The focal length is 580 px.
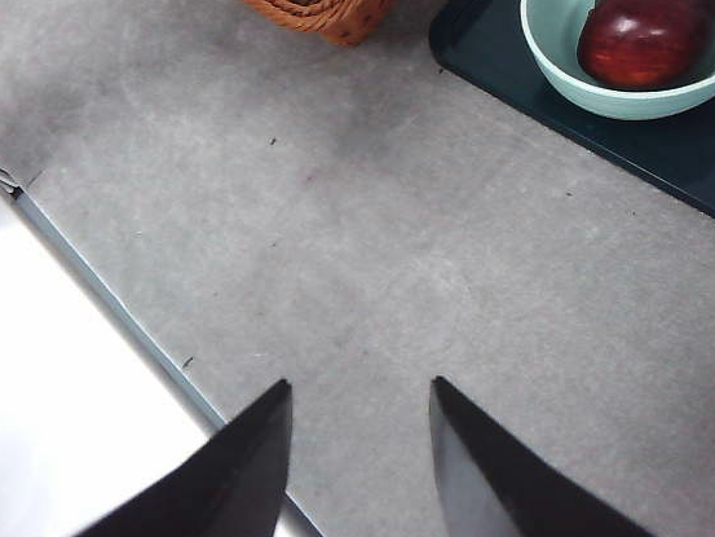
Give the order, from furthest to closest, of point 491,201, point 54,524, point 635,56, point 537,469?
point 54,524
point 491,201
point 635,56
point 537,469

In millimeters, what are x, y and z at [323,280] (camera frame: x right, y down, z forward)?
(-20, 7, 354)

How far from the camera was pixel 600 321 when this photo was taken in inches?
11.68

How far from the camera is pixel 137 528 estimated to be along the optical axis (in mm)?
72

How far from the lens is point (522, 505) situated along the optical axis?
76mm

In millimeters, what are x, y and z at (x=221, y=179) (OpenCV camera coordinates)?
(-94, -62, 404)

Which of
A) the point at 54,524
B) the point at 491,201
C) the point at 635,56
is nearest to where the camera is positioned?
the point at 635,56

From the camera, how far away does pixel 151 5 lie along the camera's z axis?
484mm

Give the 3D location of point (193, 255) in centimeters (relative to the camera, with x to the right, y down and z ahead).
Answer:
(-11.0, -0.9, 39.2)

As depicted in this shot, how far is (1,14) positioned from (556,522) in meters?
0.658

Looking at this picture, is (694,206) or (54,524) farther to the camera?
(54,524)

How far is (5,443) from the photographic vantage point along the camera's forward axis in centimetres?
39.0

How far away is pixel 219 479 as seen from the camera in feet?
0.272

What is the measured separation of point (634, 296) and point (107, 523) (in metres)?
0.280

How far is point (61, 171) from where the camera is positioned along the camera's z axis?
1.500 ft

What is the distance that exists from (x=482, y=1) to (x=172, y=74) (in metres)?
0.238

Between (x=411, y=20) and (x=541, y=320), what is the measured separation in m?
0.222

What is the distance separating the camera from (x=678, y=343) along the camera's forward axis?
0.282 m

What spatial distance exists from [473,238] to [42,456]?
30.5cm

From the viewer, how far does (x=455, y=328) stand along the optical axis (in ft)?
1.046

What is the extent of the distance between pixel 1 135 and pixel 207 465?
0.513 meters

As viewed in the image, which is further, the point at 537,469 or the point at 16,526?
the point at 16,526

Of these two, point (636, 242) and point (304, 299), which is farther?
point (304, 299)
